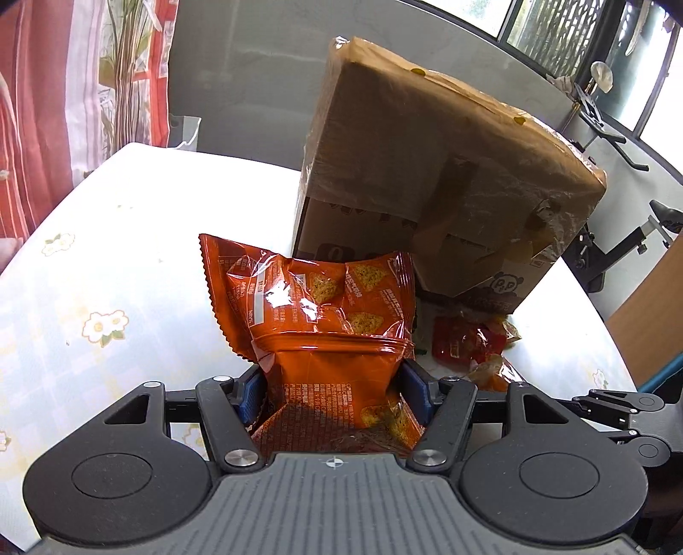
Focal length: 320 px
In camera coordinates, the bench near x=107, y=278 has a depth of 25 centimeters.
Of the two, the spot at pixel x=178, y=211 and the chip bag near x=325, y=325, the one nearest the camera is the chip bag near x=325, y=325.
The range from the camera to the spot at pixel x=331, y=404 is 12 centimeters.
Judging by eye, the spot at pixel x=532, y=433 is 6 centimeters from the camera.
The z-distance from the camera to the spot at pixel x=571, y=165 is 22 centimeters.
